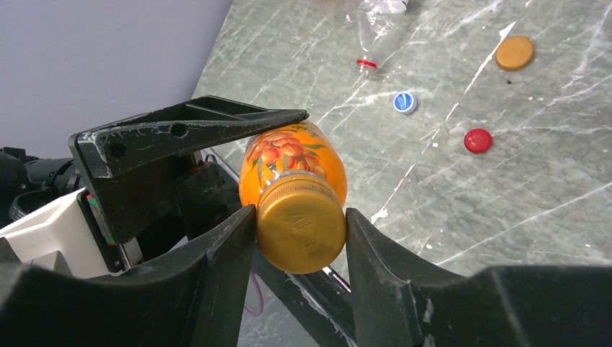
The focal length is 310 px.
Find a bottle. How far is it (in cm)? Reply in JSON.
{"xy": [291, 183], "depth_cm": 13.5}
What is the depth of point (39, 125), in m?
0.556
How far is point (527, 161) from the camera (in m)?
0.379
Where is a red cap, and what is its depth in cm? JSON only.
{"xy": [478, 140], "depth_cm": 39.9}
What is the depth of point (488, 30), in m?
0.403
